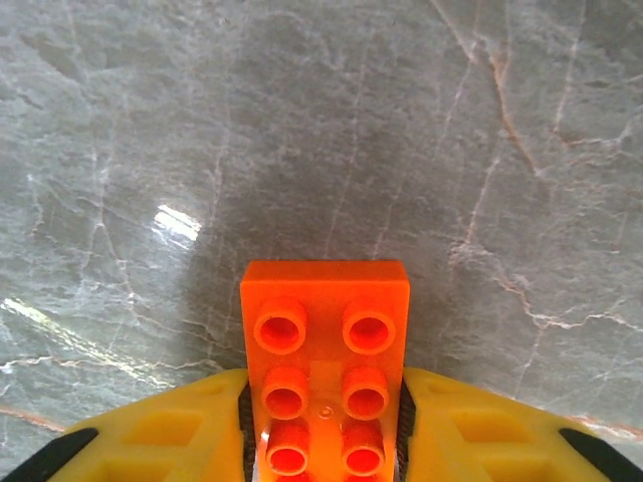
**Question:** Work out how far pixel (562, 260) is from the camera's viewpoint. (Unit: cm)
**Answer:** 8.0 cm

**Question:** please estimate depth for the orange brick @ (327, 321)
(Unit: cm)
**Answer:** 7.5 cm

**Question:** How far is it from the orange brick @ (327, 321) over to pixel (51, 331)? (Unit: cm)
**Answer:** 6.4 cm

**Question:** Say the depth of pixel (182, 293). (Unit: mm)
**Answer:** 84 mm

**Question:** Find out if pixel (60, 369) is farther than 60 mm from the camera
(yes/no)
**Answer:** yes

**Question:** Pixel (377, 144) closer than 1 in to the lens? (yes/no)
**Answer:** no

